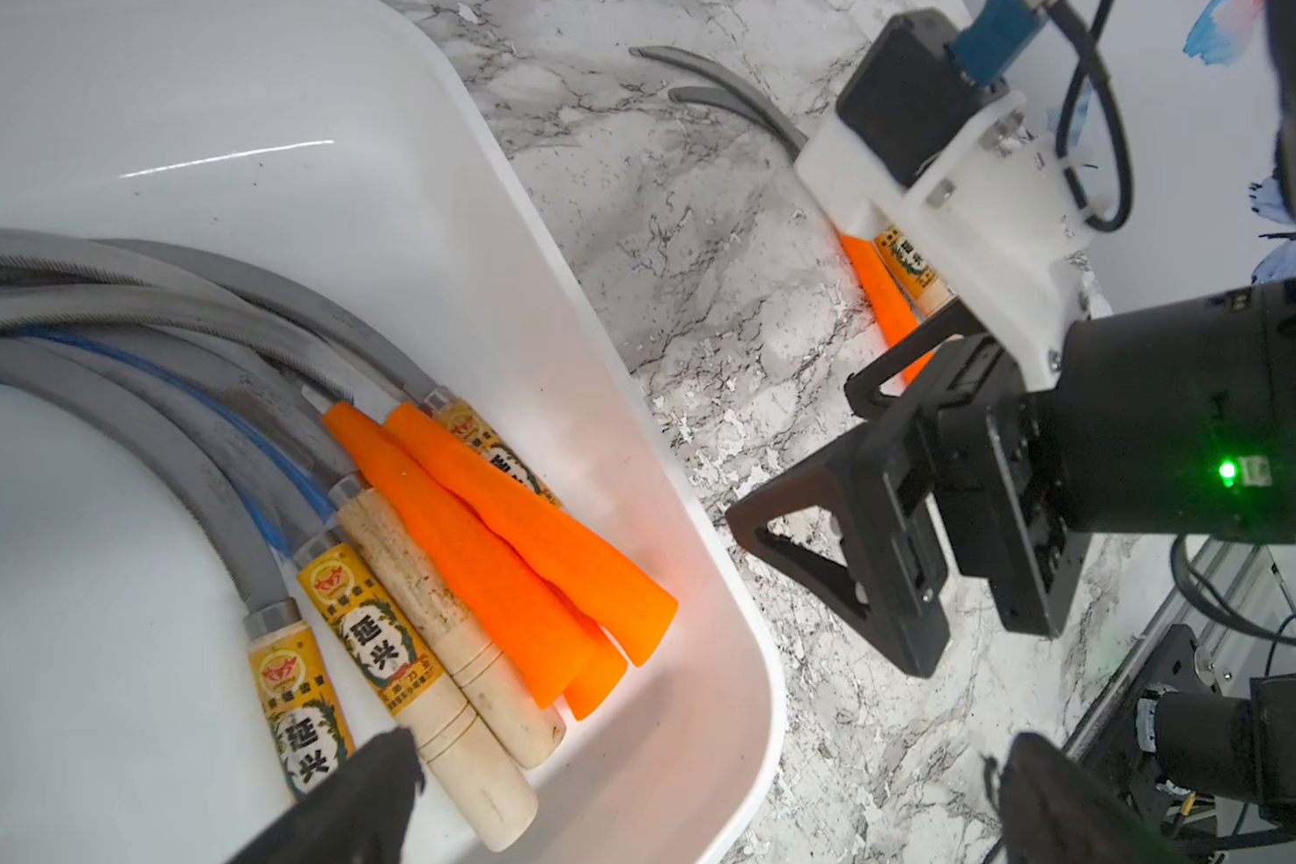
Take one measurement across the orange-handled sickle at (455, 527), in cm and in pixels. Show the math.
True size ≈ 12.9 cm
Opposite edges: (377, 424), (572, 682)
Size in the image = √((572 - 377)² + (682 - 424)²) = 323 px
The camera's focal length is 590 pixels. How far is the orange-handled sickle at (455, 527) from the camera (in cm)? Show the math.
Distance from the camera = focal length × true size / size in the image = 590 × 12.9 / 323 = 23.6 cm
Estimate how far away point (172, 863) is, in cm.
20.5
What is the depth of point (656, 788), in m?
0.261
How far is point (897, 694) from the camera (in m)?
0.366
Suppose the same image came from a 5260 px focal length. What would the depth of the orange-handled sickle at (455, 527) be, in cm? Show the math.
Distance from the camera = focal length × true size / size in the image = 5260 × 12.9 / 323 = 210.1 cm
